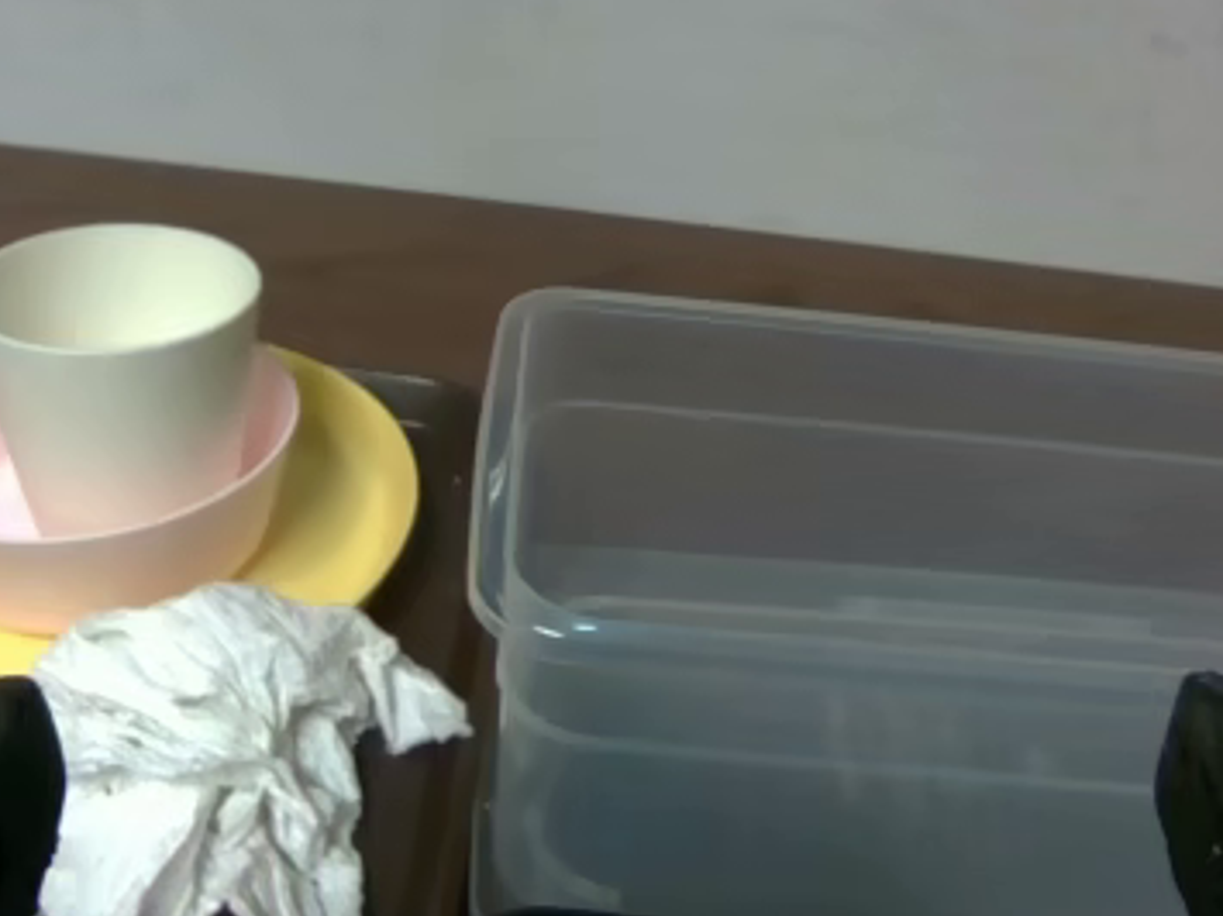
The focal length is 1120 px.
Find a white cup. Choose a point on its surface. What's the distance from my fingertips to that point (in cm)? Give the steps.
Where the fingertips would meet: pixel (587, 777), depth ≈ 9.5 cm
White cup: pixel (105, 308), depth ≈ 32.2 cm
Forward = object depth - fingertip depth = 32.2 - 9.5 = 22.7 cm
Right of the fingertips ≈ -14.0 cm
Down from the fingertips ≈ -5.2 cm
Straight-line distance = √(forward² + right² + down²) = √(22.7² + (-14.0)² + (-5.2)²) = 27.2 cm
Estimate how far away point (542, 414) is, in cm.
31.6
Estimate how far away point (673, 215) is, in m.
0.619
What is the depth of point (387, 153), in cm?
60.8
